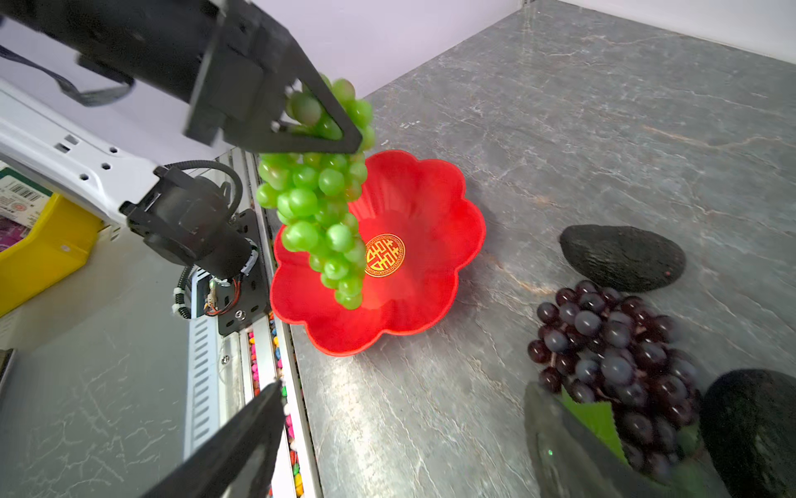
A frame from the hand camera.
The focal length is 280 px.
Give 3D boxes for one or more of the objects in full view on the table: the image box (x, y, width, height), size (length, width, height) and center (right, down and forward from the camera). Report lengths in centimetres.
black avocado: [559, 225, 127, 67]; [8.9, 4.5, 5.1]; [19.7, 1.3, 25.7] cm

